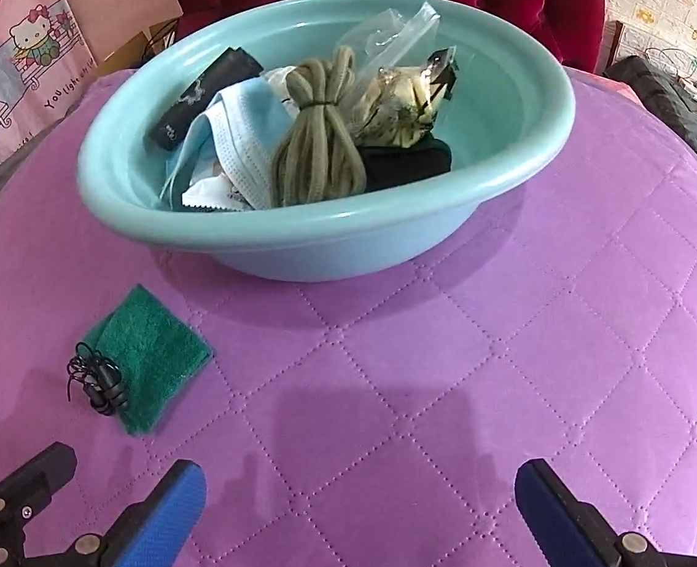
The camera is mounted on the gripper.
- distance camera point 643,394
Options: 2.7 inches | 1.2 inches | 0.6 inches | 5.8 inches
- 5.8 inches
- For point 129,561 and point 179,119, which is farther from the camera?
Options: point 129,561 | point 179,119
- point 179,119
- Depth estimate for point 183,310, please.
Options: 5.6 inches | 8.3 inches | 3.7 inches
- 8.3 inches
- How far does point 311,400 lie from the point of view of this shot?
Options: 3.9 inches | 6.9 inches
- 6.9 inches
- What depth does the camera see point 70,313 at?
Options: 16.3 inches | 8.6 inches
- 8.6 inches
- Tell me the distance from the camera to point 229,438.
Options: 3.8 inches | 6.6 inches
- 6.6 inches
